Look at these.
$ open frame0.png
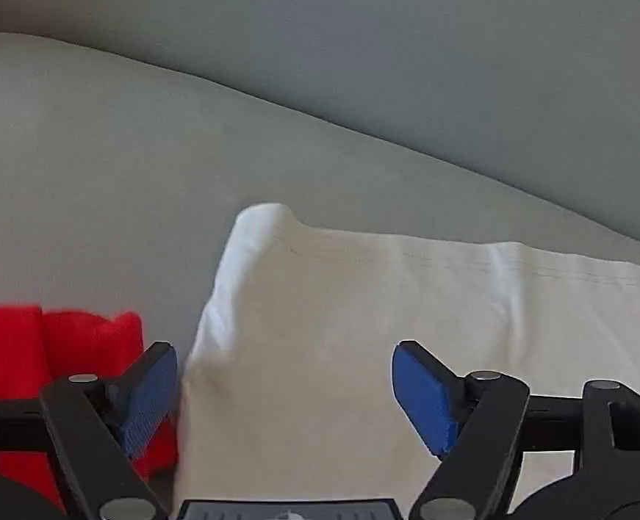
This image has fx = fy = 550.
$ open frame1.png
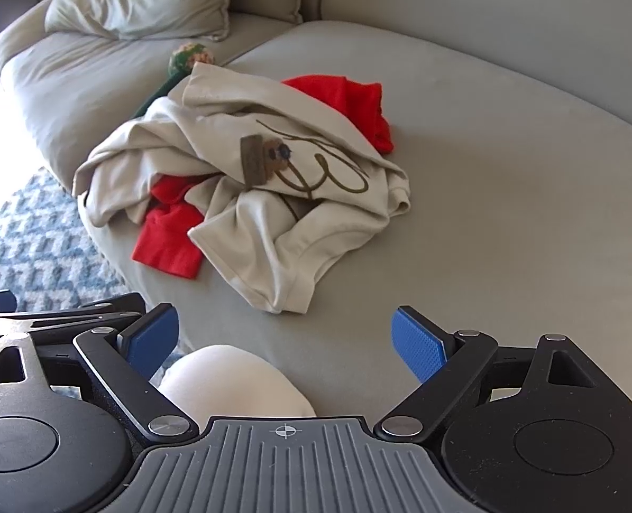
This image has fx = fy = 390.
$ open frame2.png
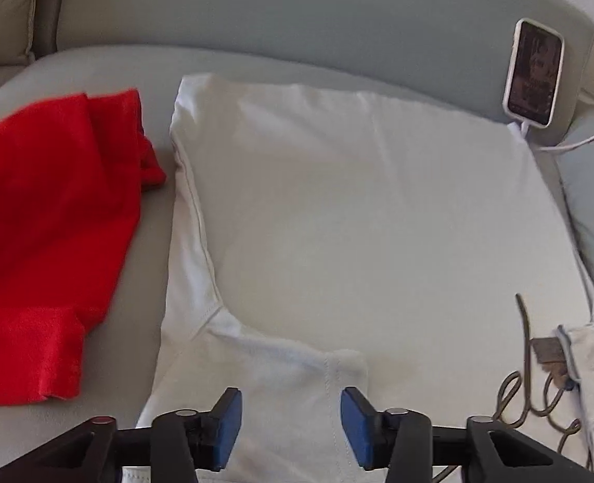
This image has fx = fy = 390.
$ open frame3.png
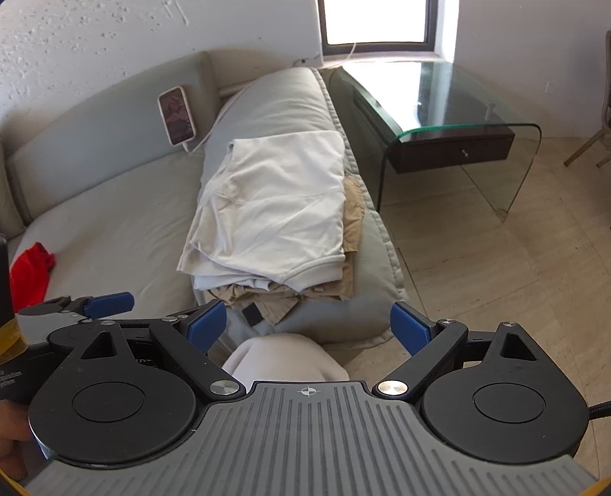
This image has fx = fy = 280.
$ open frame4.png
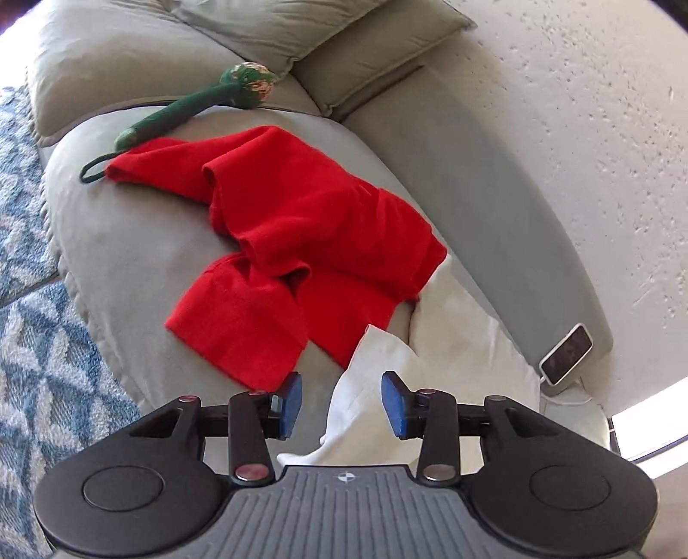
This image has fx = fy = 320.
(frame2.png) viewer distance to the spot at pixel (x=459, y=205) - 0.344 m
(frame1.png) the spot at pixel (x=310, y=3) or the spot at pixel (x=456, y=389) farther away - The spot at pixel (x=310, y=3)
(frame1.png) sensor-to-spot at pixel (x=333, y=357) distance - 0.293 m
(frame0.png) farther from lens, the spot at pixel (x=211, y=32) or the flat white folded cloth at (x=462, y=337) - The spot at pixel (x=211, y=32)
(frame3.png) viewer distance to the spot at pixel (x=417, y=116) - 0.593 m
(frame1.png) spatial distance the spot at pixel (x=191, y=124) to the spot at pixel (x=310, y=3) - 0.568 m
